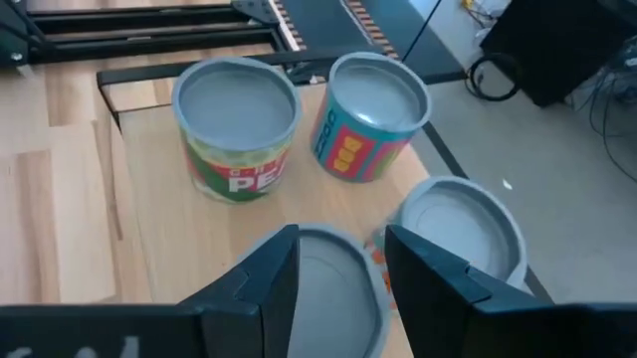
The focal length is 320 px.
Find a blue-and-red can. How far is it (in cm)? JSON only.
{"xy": [368, 117], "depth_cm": 18.3}
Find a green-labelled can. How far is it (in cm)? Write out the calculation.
Position in the image: (236, 124)
Opposite edges: (225, 57), (260, 196)
Size in pixels = sqrt((260 - 225)^2 + (196 - 57)^2) = 143 px
Real size: about 8.1 cm
Depth = focal length * real size / size in pixels = 320 * 8.1 / 143 = 18.1 cm
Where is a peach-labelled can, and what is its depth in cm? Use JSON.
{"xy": [333, 288], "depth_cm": 13.3}
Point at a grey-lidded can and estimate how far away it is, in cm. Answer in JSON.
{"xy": [463, 227], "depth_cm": 16.5}
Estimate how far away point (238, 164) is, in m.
0.161
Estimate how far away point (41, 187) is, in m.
0.324
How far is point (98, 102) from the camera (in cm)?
38.8
